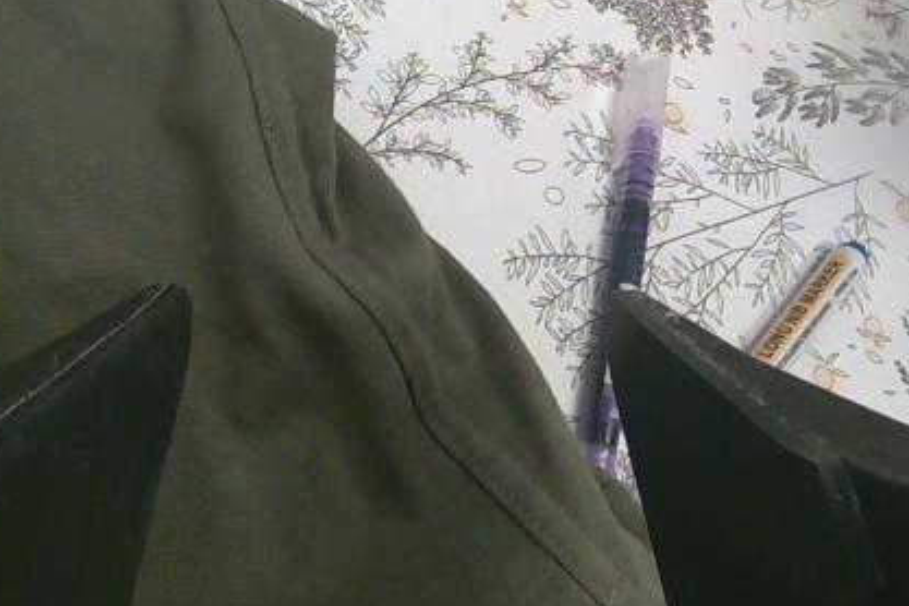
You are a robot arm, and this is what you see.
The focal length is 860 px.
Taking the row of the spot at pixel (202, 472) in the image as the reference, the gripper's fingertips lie above it.
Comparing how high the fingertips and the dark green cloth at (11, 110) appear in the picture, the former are lower.
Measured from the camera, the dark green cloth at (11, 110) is 0.165 meters away.
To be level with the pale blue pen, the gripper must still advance 0.116 meters.
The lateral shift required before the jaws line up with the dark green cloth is 0.075 meters to the left.
